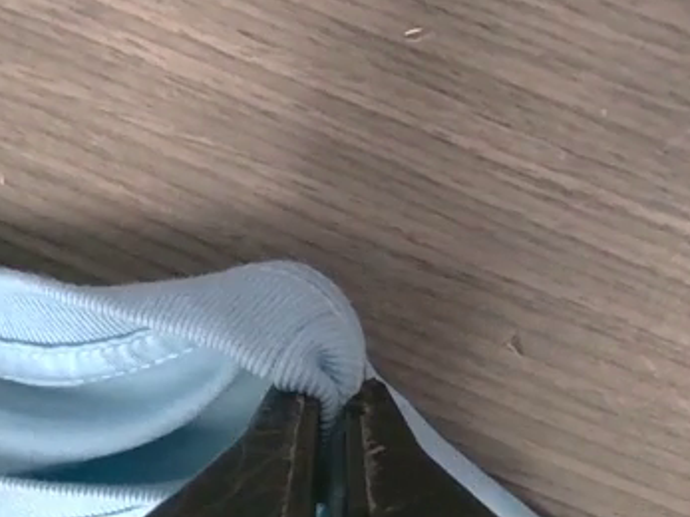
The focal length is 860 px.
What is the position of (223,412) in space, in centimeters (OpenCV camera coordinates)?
(-2.1, 2.6, 14.5)

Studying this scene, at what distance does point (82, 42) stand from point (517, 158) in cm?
7.3

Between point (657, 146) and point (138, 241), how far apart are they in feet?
0.286

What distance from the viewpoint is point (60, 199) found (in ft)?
0.496

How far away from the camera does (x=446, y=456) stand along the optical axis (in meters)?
0.151

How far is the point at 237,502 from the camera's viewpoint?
0.287 ft

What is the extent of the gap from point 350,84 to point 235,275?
3.6 cm

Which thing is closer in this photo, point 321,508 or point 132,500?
point 321,508

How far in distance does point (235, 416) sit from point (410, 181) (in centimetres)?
4.9

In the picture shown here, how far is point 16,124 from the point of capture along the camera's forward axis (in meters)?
0.148

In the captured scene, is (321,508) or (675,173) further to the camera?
(675,173)

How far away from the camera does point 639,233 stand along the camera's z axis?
0.447 ft

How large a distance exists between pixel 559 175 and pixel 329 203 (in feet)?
0.123

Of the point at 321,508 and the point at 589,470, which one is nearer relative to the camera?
the point at 321,508

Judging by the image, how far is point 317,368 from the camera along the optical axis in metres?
0.129

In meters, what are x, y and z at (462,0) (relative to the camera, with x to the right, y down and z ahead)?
(0.018, -0.038, 0.131)

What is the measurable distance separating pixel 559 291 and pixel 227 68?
65 mm

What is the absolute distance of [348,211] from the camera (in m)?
0.143

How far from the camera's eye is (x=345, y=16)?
0.134 meters

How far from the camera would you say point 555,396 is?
147 mm

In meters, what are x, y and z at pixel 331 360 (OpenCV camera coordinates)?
(-0.002, 0.016, 0.131)
